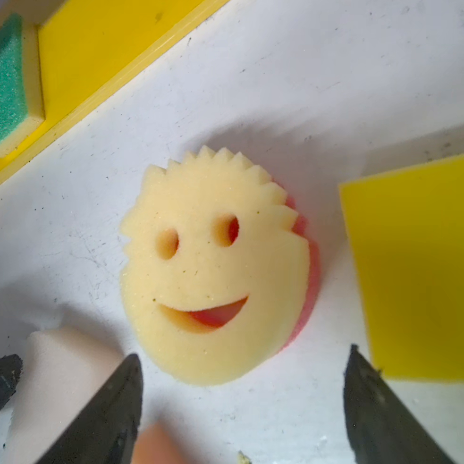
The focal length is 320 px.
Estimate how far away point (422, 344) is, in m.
0.109
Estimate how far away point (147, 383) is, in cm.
19.8
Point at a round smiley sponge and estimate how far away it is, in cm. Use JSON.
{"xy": [213, 270], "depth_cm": 14.5}
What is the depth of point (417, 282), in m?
0.112
